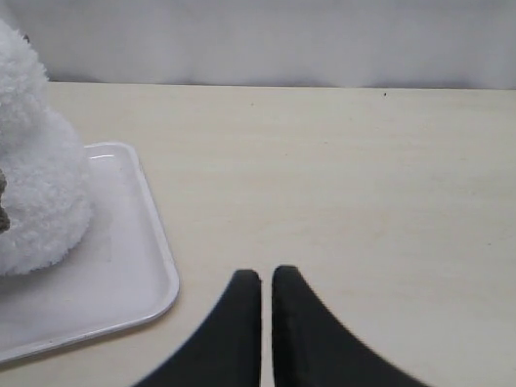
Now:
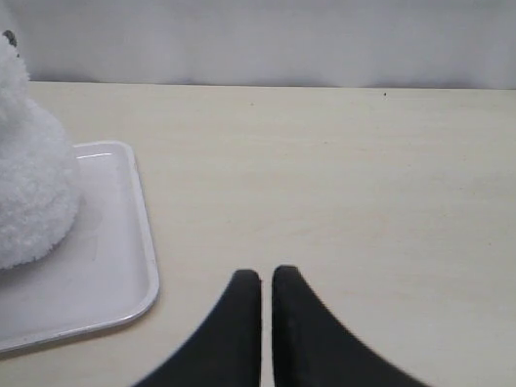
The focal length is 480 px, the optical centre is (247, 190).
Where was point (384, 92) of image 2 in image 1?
[384, 92]
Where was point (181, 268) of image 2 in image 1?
[197, 268]
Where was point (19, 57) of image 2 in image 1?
[39, 61]
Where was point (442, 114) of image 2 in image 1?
[442, 113]
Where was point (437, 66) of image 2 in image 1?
[435, 66]
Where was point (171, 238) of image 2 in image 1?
[185, 240]
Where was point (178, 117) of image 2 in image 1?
[182, 119]
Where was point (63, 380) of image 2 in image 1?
[89, 382]
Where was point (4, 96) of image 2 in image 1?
[28, 102]
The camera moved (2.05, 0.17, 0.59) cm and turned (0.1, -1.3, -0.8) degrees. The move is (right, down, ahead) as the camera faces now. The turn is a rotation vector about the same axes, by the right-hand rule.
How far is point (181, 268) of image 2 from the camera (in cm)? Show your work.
Same point in image 1: (197, 268)
Lens distortion: small
Without the rotation = (197, 268) rotated by (-0.1, 1.3, 0.8) degrees = (207, 268)
Shift in x = 207 - 181 = 26 px
Pixels from centre = 207 - 247 = -40 px
Depth = (focal length * move right - pixels from centre * move ahead) / shift = (480 * 2.05 - (-40) * 0.59) / 26 = (984 - (-23.6)) / 26 = 1007.6 / 26 = 38.8 cm
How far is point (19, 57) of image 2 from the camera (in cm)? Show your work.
Same point in image 1: (39, 61)
Lens distortion: small
Without the rotation = (39, 61) rotated by (-0.1, 1.3, 0.8) degrees = (54, 60)
Shift in x = 54 - 19 = 35 px
Pixels from centre = 54 - 247 = -193 px
Depth = (focal length * move right - pixels from centre * move ahead) / shift = (480 * 2.05 - (-193) * 0.59) / 35 = (984 - (-113.87)) / 35 = 1097.87 / 35 = 31.4 cm
